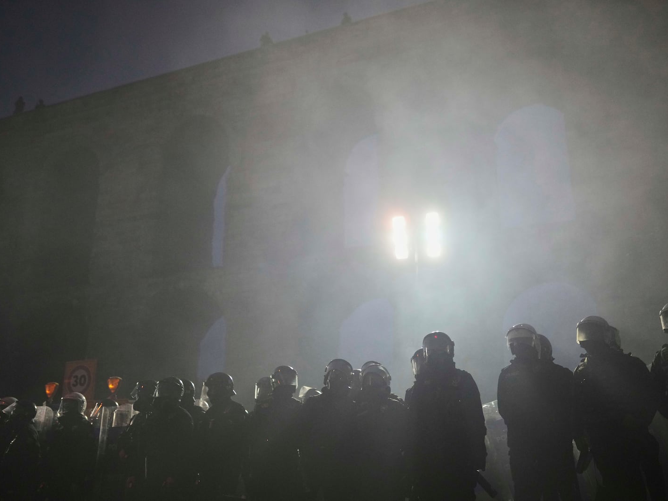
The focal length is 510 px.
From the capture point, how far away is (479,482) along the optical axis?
150 inches

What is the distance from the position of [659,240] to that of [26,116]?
1775cm

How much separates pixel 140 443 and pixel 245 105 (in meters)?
10.9

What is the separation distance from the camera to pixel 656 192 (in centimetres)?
987

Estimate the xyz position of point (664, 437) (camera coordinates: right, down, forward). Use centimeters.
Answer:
(316, 179, 487)

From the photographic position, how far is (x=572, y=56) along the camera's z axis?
36.7 feet

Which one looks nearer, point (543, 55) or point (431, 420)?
point (431, 420)

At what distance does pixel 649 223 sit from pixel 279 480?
8.66 m

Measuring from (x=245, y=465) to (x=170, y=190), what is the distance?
34.8 ft

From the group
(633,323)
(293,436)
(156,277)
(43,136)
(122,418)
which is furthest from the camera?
(43,136)

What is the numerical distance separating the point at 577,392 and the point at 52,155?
16217mm

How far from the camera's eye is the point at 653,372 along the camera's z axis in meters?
4.70

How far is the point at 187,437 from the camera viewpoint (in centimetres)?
466

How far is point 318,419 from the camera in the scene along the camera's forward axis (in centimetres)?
456

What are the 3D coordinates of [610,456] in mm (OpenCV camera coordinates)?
(2143, 1596, 3958)

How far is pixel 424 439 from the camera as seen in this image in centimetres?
385

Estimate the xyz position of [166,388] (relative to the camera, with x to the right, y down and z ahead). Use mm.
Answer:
(-1554, 1280, 4818)

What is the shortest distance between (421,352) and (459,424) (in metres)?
0.68

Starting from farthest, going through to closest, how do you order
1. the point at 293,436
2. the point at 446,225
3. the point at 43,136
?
the point at 43,136 → the point at 446,225 → the point at 293,436

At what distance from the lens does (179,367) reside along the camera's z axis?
528 inches

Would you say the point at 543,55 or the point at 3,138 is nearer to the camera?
the point at 543,55

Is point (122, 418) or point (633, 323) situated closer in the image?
point (122, 418)

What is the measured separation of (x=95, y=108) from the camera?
51.3 ft
